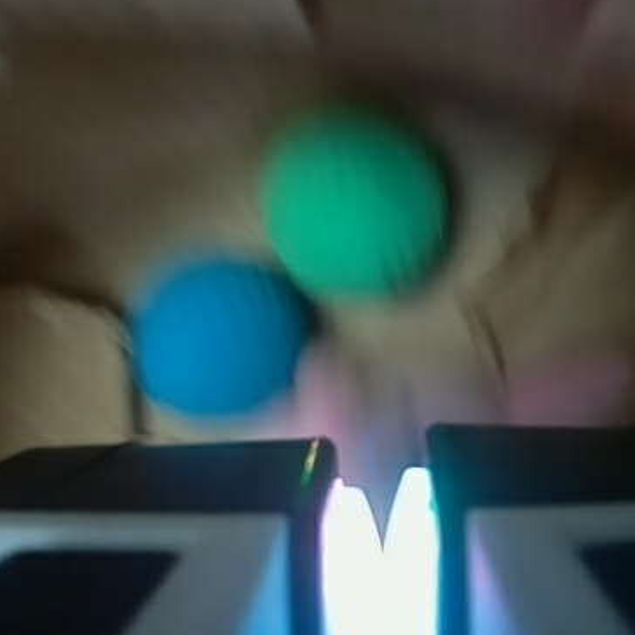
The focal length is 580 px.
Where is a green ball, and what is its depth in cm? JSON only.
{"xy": [353, 203], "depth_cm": 11.1}
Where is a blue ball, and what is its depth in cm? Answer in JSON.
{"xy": [218, 337], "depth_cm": 12.1}
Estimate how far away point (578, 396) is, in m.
0.14
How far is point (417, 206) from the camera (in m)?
0.11
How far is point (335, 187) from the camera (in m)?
0.11
